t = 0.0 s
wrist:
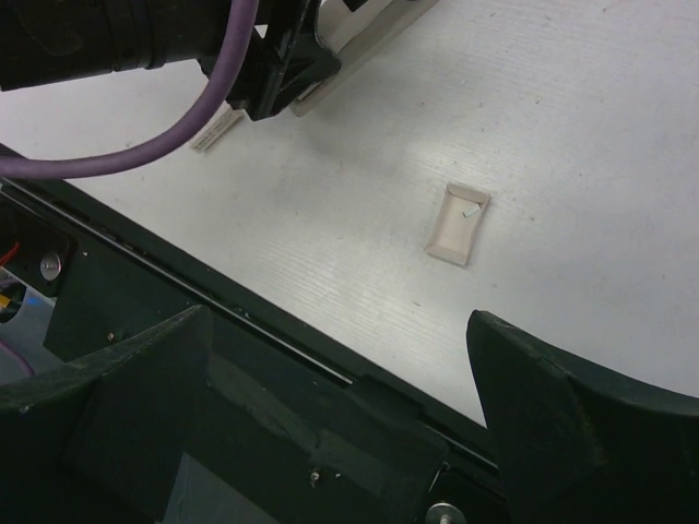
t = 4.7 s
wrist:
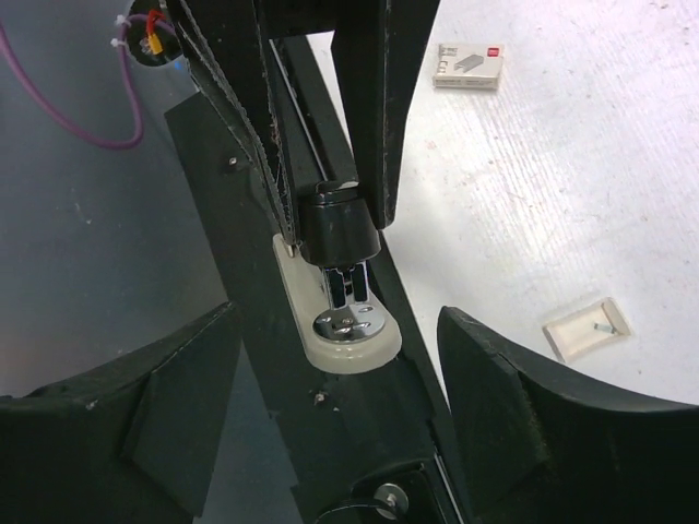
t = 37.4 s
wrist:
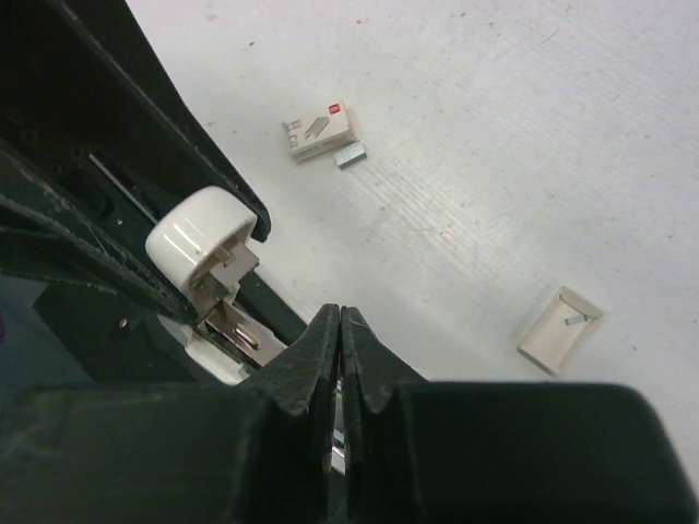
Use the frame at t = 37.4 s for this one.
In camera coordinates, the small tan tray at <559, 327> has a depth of 12 inches.
